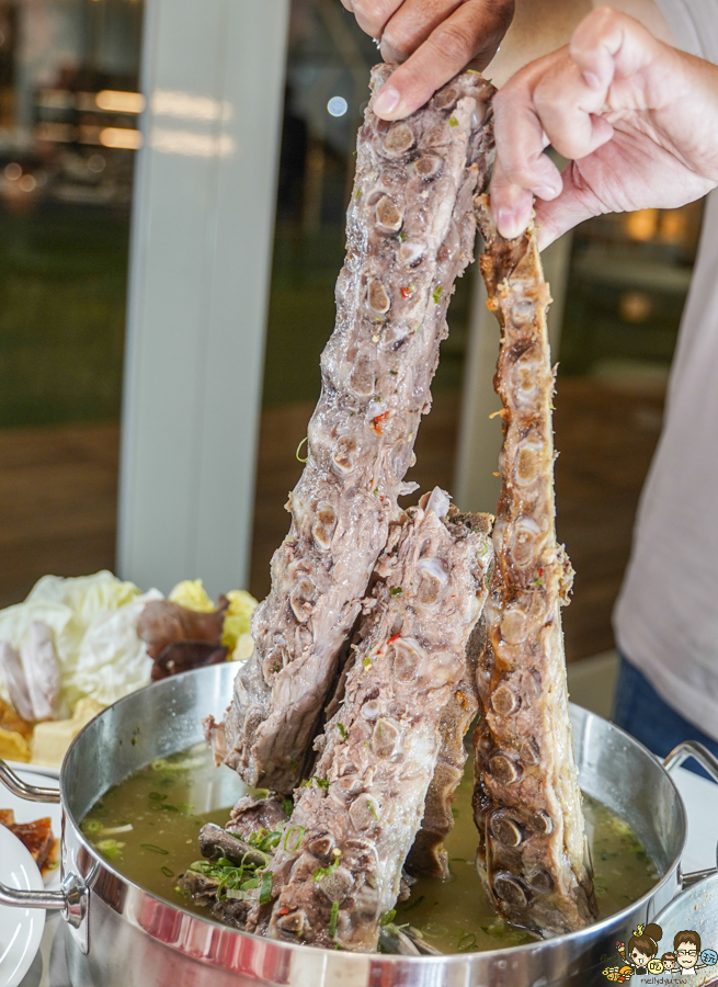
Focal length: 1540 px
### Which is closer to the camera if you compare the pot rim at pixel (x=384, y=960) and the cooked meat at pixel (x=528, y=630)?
the pot rim

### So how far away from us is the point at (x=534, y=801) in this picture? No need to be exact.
~0.74 m

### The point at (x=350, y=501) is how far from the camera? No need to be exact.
~0.73 m

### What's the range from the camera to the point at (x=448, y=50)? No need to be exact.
~0.72 m

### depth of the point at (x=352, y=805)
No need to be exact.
~0.71 m

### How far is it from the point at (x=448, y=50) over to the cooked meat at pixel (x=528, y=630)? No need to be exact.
~0.27 m

